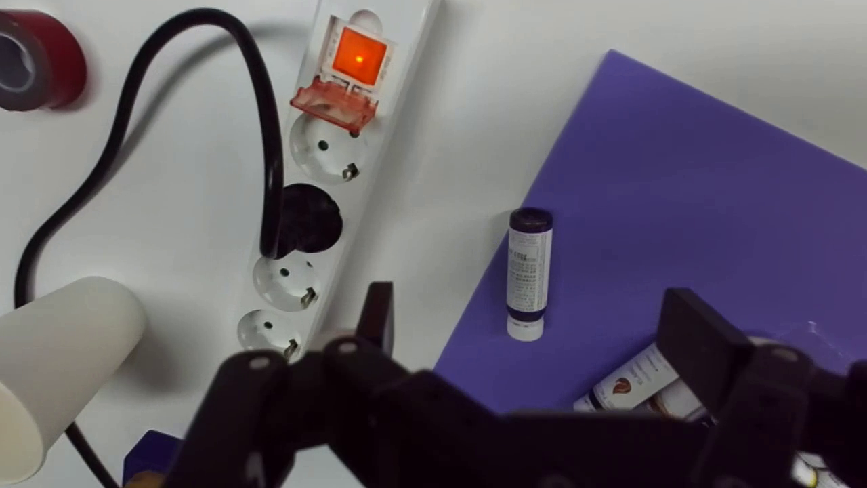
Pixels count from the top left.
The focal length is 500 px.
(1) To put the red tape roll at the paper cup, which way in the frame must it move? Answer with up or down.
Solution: Down
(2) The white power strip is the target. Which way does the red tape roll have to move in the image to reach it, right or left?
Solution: Right
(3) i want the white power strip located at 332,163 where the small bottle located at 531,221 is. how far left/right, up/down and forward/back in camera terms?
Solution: 0.108 m right, 0.031 m down and 0.004 m forward
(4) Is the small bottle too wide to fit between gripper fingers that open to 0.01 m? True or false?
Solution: True
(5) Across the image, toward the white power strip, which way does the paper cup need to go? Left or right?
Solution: Right
